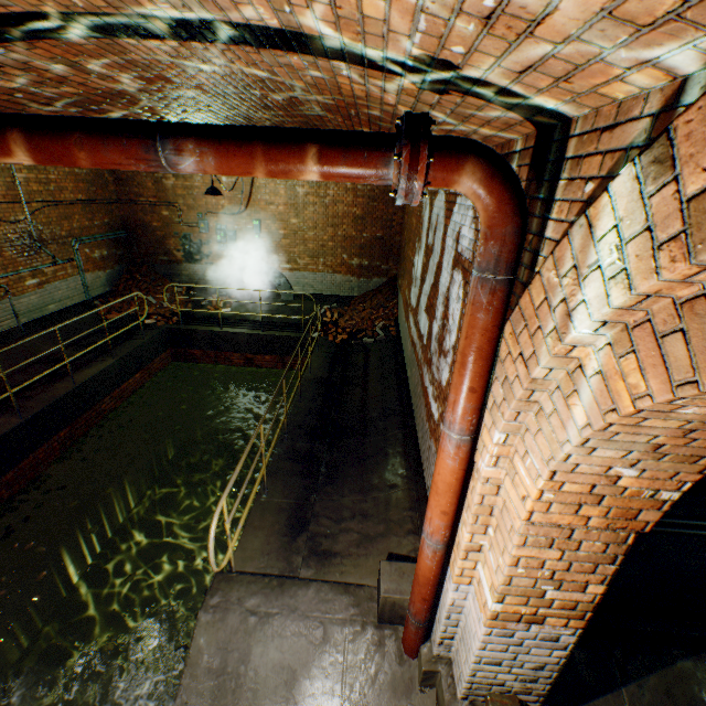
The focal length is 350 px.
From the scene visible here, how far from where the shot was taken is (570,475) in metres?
1.75

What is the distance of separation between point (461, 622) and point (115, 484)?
9338 mm

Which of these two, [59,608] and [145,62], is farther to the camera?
[59,608]

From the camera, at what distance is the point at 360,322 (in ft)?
36.8

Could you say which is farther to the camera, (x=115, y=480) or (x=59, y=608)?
(x=115, y=480)

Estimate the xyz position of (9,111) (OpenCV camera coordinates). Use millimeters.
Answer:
(-2823, -1980, 2900)

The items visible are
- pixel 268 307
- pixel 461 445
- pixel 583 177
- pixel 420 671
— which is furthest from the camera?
pixel 268 307

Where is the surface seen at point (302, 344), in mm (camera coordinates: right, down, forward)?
(-1520, -250, 10688)

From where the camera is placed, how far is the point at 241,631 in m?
3.37

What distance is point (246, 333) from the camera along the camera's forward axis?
10648 millimetres

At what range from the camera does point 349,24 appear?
1.40 meters

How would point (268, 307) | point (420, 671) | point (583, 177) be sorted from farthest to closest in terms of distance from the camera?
point (268, 307) > point (420, 671) > point (583, 177)

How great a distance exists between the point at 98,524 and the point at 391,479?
7885 millimetres

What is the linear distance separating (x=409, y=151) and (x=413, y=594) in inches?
129

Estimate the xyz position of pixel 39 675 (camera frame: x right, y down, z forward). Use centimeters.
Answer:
(-594, 611, 668)

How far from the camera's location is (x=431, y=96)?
2.01 metres

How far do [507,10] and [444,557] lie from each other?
308cm

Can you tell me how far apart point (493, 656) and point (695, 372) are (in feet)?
8.89

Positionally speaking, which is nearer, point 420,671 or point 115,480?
point 420,671

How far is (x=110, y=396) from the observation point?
8.63m

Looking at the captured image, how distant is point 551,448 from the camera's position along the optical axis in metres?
1.71

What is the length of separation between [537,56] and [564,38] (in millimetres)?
173

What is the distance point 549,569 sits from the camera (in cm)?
217
